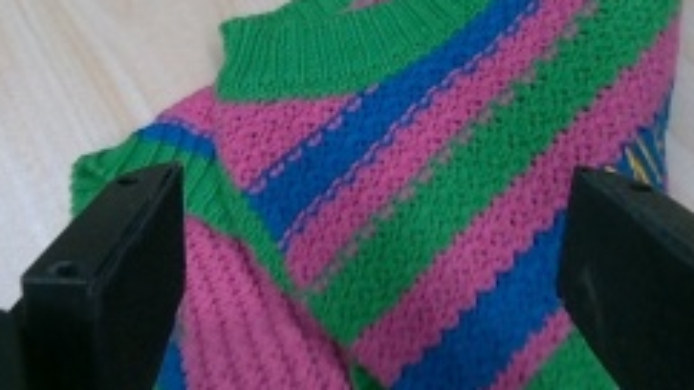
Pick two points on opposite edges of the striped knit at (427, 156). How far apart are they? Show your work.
Physical size: about 14.7 cm
Edges: (87, 156), (663, 156)
Size in pixels = 663 - 87 = 576 px
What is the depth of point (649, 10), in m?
0.15
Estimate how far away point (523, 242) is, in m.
0.14
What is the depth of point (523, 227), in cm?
14.4
